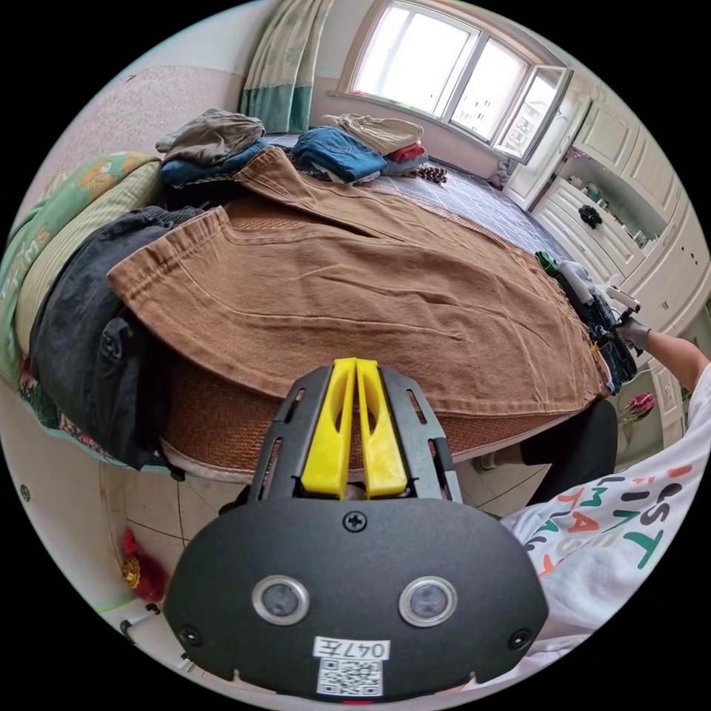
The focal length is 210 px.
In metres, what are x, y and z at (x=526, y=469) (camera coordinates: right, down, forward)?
(1.296, 0.839, 1.150)

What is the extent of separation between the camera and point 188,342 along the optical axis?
0.597 feet

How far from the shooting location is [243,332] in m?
0.25

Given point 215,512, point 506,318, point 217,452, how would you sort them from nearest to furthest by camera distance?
point 217,452, point 506,318, point 215,512

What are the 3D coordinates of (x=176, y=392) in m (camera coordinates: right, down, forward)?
(-0.245, 0.043, 0.218)

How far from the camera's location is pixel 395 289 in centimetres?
36.1

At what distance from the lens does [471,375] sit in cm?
32.2

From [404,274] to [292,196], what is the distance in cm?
39.0

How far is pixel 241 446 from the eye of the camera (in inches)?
8.74

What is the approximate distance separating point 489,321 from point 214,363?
503mm

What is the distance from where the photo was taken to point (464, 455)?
0.29m

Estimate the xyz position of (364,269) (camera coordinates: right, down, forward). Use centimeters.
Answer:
(1.4, -16.7, 36.7)

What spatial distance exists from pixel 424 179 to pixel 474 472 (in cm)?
200.8

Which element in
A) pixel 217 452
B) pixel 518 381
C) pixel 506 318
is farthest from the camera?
pixel 506 318

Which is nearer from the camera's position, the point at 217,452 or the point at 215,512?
the point at 217,452

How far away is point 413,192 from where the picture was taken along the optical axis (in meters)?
0.81

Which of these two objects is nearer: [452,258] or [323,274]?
[323,274]

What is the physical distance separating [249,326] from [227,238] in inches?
9.21

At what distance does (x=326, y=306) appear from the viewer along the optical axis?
30.8cm

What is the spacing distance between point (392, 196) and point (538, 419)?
0.90m

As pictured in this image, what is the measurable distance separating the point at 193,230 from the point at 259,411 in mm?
291

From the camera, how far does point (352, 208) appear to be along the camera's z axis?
543mm
